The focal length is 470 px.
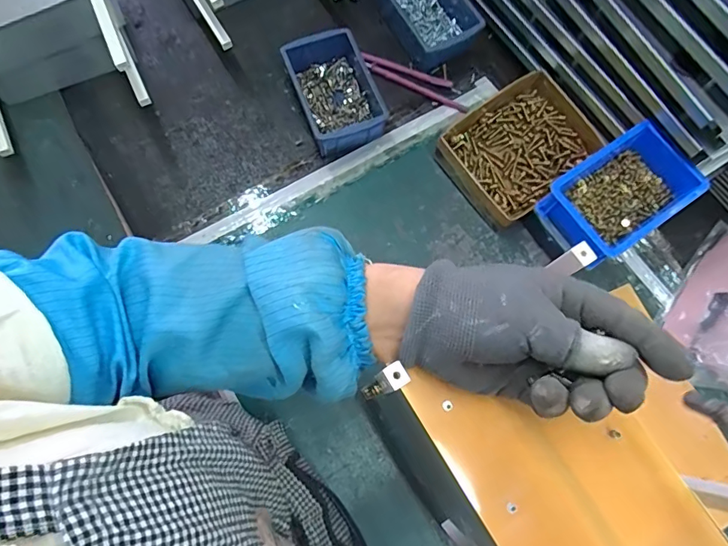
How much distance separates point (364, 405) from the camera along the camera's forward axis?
51.4 centimetres

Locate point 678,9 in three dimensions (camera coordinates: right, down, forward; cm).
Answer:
(30.7, -25.7, 46.0)

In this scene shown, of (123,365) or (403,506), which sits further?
(403,506)

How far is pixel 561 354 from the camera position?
24.3 cm

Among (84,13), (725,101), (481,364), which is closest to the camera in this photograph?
(481,364)

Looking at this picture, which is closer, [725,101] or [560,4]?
[725,101]

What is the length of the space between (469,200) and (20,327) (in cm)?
49.2

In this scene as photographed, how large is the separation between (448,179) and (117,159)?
0.424 metres

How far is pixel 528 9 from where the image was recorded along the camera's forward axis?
0.619m

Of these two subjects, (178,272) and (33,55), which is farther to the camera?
(33,55)

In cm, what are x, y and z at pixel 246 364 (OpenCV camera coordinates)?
(-7.2, 5.6, 28.9)

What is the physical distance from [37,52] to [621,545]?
2.489 ft

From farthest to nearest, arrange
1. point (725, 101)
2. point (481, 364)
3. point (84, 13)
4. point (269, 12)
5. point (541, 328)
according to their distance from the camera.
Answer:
1. point (269, 12)
2. point (84, 13)
3. point (725, 101)
4. point (481, 364)
5. point (541, 328)

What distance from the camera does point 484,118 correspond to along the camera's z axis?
60.5cm

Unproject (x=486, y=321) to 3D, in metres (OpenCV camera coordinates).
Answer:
(0.063, 0.025, 0.240)

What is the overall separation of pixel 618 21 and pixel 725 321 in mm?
363

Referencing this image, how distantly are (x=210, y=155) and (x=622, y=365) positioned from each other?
52.8 cm

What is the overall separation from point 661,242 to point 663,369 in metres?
0.426

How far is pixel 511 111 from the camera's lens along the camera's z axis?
24.20 inches

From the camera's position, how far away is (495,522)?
0.278 m

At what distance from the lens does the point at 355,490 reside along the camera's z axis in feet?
1.618

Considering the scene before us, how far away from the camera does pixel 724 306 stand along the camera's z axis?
1.809ft

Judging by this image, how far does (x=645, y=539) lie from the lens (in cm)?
27.9
